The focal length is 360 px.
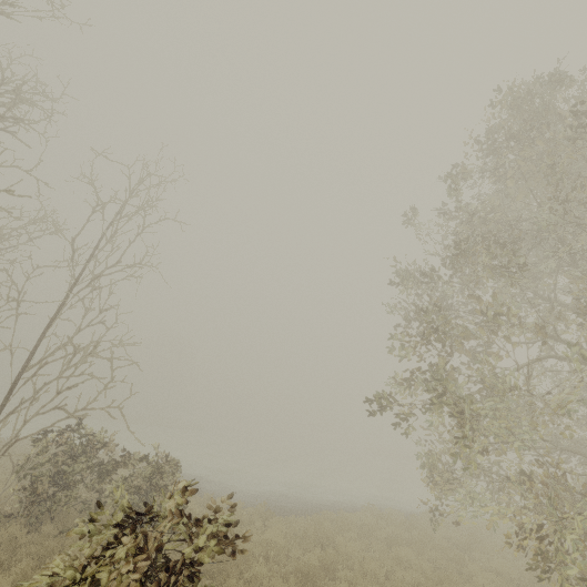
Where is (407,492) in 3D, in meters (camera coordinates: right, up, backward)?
(8.58, -14.98, -26.38)

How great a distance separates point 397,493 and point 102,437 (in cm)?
2188

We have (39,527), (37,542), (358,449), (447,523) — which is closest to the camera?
(37,542)

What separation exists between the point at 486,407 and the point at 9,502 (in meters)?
13.7

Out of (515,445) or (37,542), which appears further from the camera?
(37,542)

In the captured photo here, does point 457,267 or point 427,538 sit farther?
point 427,538

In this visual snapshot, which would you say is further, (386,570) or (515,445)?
(386,570)

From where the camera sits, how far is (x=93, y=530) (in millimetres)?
3374

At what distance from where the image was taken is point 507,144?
8.80 m

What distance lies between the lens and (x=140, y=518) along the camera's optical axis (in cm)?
378

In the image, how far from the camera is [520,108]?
9141 mm

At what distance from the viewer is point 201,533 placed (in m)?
3.82

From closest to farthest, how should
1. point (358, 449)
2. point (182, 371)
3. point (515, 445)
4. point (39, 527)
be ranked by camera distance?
point (515, 445)
point (39, 527)
point (358, 449)
point (182, 371)

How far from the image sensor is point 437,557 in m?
10.8

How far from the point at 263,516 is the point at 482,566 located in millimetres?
7054

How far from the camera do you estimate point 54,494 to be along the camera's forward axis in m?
9.57

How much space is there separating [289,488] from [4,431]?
80.1 feet

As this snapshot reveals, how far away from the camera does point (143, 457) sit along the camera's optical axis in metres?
9.88

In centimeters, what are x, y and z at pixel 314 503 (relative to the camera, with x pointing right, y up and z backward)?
(106, -1055, -1765)
